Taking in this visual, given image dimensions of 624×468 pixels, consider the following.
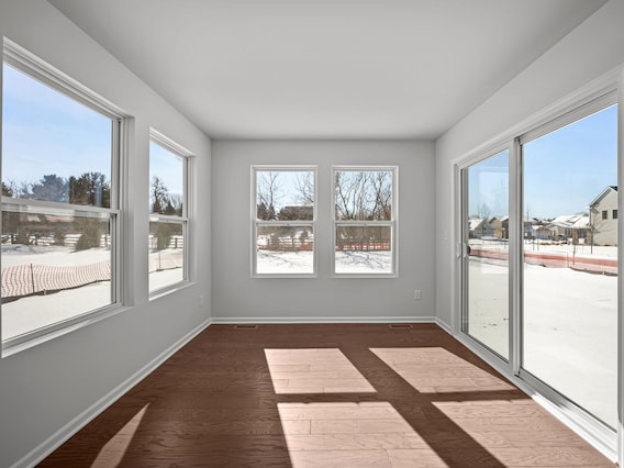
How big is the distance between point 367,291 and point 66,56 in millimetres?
4130

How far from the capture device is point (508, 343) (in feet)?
10.9

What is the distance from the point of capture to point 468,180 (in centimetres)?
428

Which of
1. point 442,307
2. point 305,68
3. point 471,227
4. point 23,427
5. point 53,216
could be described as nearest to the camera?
point 23,427

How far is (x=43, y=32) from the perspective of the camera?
218cm

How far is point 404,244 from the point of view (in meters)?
5.19

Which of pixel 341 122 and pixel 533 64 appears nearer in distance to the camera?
pixel 533 64

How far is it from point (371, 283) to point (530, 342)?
2.41 metres

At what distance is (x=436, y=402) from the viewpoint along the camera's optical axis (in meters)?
2.77

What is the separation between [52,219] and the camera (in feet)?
7.98

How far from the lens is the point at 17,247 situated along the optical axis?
7.07 ft

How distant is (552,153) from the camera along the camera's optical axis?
8.93 ft

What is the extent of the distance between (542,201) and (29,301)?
357cm

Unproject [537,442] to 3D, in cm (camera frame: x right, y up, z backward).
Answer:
(140, -129, -224)

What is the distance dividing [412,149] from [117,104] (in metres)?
3.68

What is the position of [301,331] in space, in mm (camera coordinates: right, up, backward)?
(-130, -1250, -4773)

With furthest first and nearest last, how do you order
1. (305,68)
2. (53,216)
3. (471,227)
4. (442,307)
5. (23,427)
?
(442,307)
(471,227)
(305,68)
(53,216)
(23,427)

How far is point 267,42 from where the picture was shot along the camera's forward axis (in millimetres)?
2581

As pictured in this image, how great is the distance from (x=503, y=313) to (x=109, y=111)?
383 cm

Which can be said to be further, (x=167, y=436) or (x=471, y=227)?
(x=471, y=227)

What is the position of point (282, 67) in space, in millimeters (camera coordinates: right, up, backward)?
(-228, 1321, -2956)

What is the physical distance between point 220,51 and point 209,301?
11.3 feet
